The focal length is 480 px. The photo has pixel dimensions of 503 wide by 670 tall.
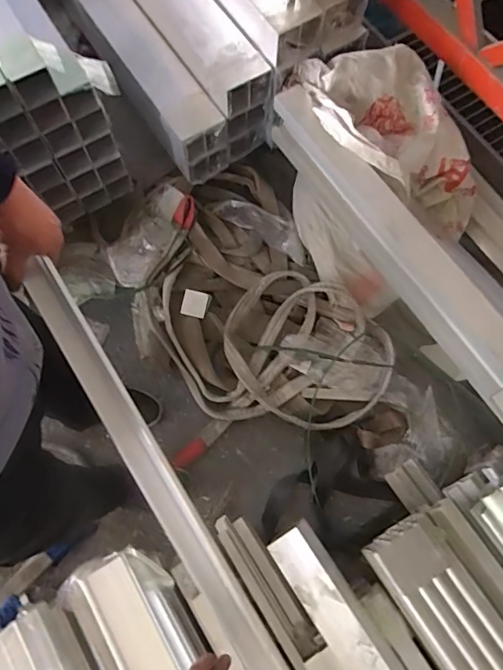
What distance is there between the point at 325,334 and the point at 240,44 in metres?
0.794

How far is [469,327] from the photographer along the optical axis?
1.044m

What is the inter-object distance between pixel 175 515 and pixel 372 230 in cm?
83.4

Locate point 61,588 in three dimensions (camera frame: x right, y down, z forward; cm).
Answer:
(-35.8, 47.7, 89.6)

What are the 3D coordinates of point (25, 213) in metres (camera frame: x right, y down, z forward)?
(-0.264, -0.142, 0.554)

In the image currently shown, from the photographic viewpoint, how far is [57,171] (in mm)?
1208

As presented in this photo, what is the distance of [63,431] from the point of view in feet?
4.136

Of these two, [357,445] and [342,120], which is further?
[357,445]

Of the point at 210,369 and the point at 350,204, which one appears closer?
the point at 350,204

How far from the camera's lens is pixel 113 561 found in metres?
0.883

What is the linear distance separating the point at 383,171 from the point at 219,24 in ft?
2.071

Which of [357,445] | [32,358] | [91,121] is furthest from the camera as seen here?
[357,445]

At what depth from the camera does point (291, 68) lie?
3.962ft

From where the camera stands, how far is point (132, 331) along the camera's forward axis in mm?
1381

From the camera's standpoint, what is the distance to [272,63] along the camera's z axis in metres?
1.196

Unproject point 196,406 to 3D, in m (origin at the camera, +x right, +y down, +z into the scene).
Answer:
(-0.152, 0.200, 1.323)

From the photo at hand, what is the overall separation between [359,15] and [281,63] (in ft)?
0.781

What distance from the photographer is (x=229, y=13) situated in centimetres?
124.7

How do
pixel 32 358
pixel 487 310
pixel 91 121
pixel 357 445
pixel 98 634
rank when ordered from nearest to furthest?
pixel 32 358 < pixel 98 634 < pixel 487 310 < pixel 91 121 < pixel 357 445

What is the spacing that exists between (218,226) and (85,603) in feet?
3.362

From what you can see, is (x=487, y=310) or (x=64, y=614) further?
(x=487, y=310)

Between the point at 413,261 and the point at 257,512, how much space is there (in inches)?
29.37

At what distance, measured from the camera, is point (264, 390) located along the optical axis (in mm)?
1278
